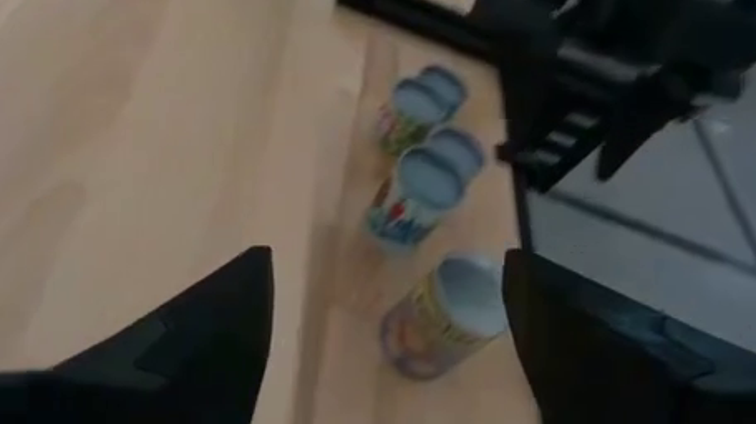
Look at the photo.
Q: In the real world, how long is the silver-topped can at pixel (x=413, y=113)? In cm, please.
A: Maybe 7.8 cm.
Q: Wider than 2 cm? I mean the silver-topped can at pixel (x=413, y=113). True or false?
A: true
